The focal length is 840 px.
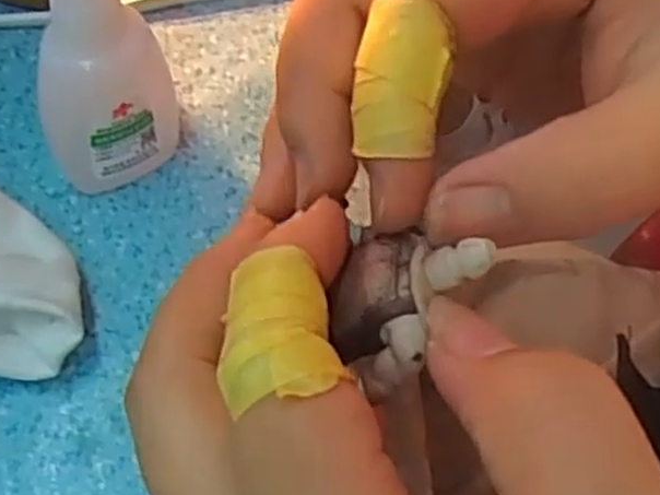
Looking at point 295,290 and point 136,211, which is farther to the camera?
point 136,211

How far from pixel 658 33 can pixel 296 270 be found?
0.079 metres

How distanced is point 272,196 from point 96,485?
0.077 metres

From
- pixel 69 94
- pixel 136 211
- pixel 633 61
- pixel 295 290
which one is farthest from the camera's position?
pixel 136 211

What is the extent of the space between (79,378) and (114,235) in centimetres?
4.2

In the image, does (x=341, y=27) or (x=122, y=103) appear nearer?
(x=341, y=27)

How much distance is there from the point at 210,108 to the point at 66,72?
5.8 cm

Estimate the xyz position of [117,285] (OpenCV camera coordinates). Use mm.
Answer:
(-55, 10, 213)

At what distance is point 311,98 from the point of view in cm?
16.4

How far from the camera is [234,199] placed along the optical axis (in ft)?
0.756

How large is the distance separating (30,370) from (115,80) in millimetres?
72

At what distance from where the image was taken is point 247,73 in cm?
25.2

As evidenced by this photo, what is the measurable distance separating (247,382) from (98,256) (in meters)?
0.104

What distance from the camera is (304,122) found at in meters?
0.163

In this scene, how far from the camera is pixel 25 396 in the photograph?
0.641 ft

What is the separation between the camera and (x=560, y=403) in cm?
12.2

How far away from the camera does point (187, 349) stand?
0.473 feet

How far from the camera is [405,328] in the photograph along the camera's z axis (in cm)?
14.7

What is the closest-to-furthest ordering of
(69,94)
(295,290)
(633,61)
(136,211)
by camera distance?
(295,290) → (633,61) → (69,94) → (136,211)

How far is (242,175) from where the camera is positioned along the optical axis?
234 millimetres

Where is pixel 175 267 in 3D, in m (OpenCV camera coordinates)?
(-0.041, 0.005, 0.217)

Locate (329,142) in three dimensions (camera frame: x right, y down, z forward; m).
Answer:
(0.000, -0.020, 0.162)
